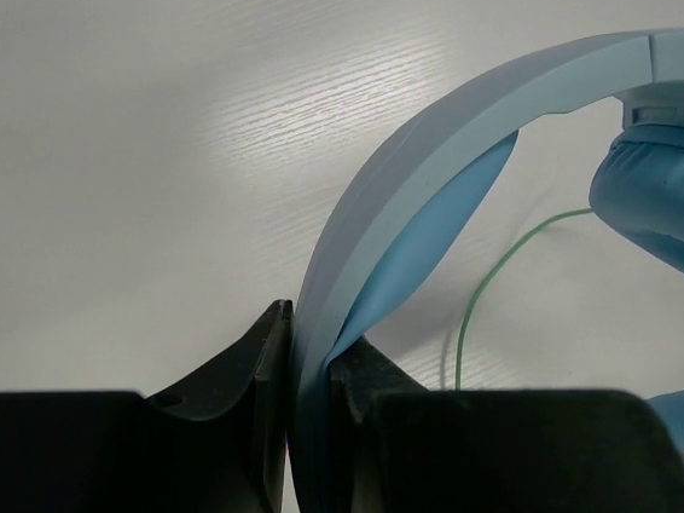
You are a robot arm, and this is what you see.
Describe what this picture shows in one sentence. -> A black gripper holds the band of a pair of light blue headphones above a pale wood-grain surface, with a thin green cable visible beside them.
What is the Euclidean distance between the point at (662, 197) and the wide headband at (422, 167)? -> 3 inches
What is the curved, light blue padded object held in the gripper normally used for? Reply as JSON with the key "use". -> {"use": "listening to audio"}
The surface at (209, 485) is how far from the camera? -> 2 inches
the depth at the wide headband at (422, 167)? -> 4 inches
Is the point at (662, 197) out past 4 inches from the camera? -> yes
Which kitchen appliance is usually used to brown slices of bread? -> A toaster
